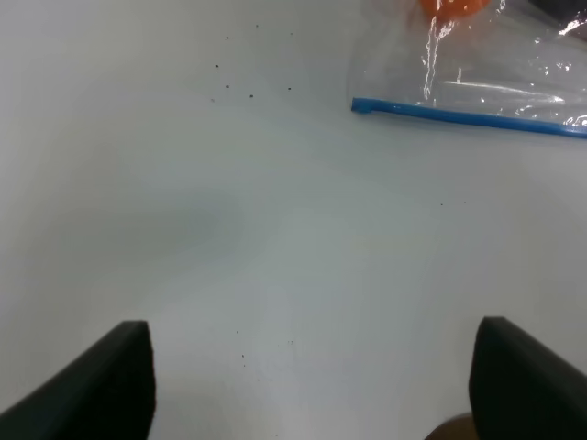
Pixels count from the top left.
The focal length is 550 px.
estimated 3D distance, the spot at column 278, row 276 to the bag at column 514, row 64 (cm) = 29.8
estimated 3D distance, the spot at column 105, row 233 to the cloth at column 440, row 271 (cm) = Not in this picture.
estimated depth of the spot at column 242, row 193 (cm) = 43.1
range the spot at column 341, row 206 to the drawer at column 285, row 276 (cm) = Not in view.
the spot at column 507, row 350 depth value (cm) = 10.4
